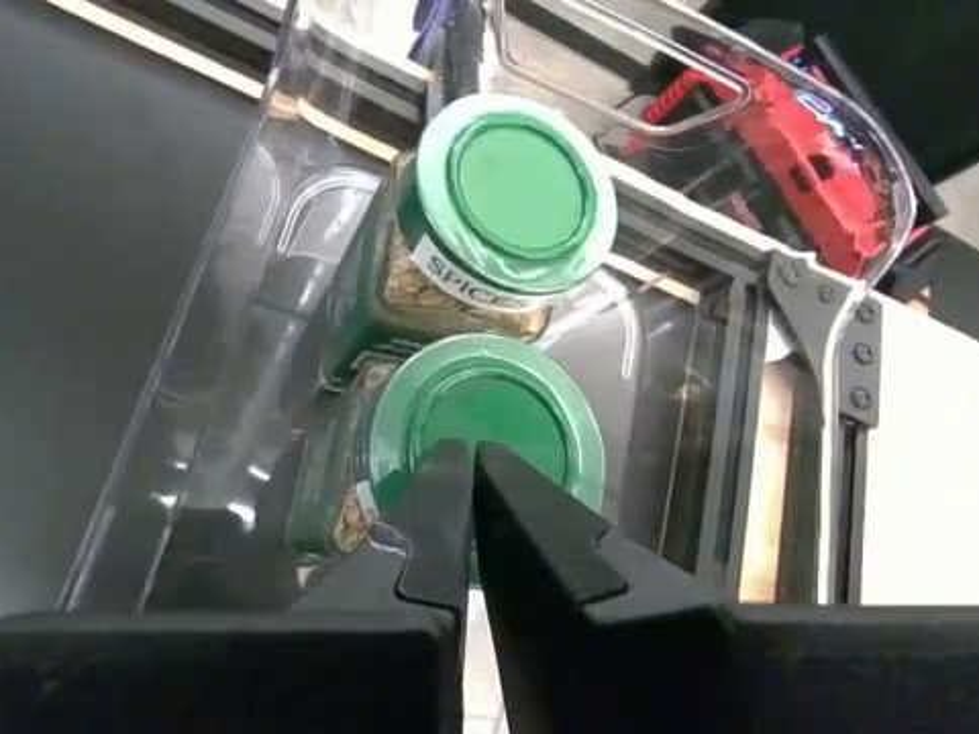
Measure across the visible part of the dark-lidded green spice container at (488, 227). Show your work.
Real span ≈ 6.9 cm
Opposite edges: (372, 359), (572, 125)
Apparent span = √((572 - 372)² + (359 - 125)²) = 308 px
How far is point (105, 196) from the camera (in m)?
0.22
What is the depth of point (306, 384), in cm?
22.0
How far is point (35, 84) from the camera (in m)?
0.22
